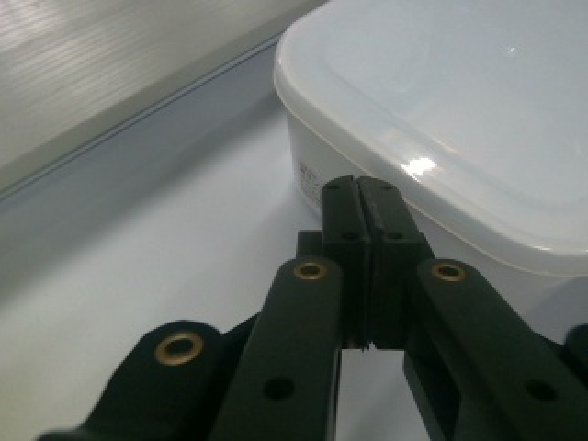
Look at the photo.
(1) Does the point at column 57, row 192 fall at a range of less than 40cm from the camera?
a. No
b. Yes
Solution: b.
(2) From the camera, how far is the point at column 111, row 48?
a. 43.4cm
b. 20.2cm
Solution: b.
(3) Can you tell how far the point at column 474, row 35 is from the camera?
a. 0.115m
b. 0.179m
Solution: a.
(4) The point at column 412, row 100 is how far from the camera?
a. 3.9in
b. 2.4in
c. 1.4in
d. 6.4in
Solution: a.
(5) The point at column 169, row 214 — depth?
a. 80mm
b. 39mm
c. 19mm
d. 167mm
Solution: d.
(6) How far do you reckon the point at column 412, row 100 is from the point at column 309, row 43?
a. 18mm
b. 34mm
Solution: b.
